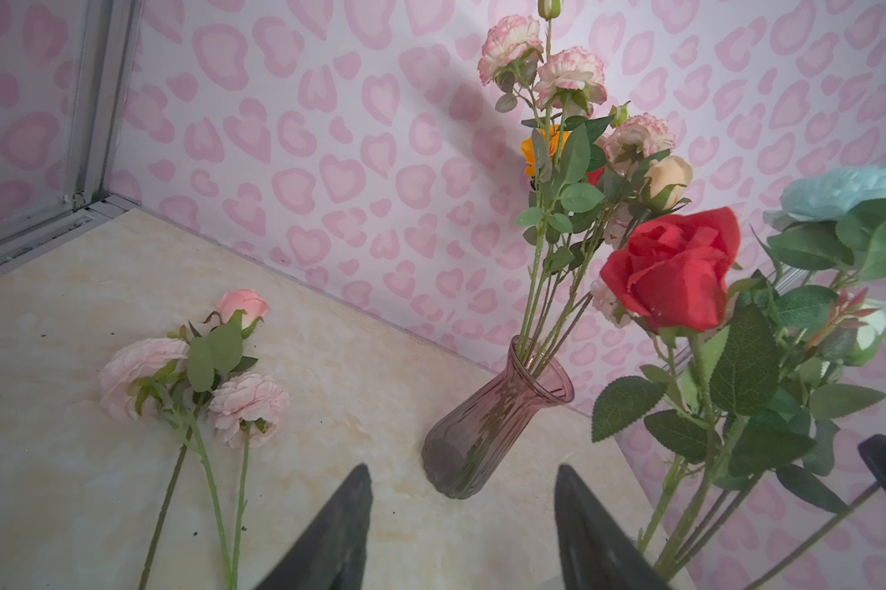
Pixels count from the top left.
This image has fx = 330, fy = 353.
A pointer held at the pink rose at column 251, row 398 should indicate the purple vase. Which way in the image does it aim horizontally, left or right? right
Sweeping your gaze from the left side of the picture, which of the pink rose at column 251, row 398 or the purple vase would you notice later? the purple vase
